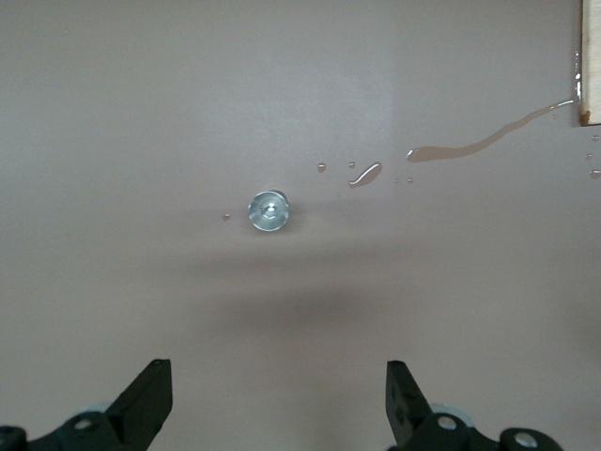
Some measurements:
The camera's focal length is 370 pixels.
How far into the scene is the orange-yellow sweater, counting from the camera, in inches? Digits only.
not visible
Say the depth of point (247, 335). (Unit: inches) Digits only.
23
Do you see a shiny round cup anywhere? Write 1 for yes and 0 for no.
1
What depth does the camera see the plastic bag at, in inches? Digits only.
not in the image
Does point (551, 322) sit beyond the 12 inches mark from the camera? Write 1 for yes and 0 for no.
1
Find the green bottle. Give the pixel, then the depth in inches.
can't see any green bottle
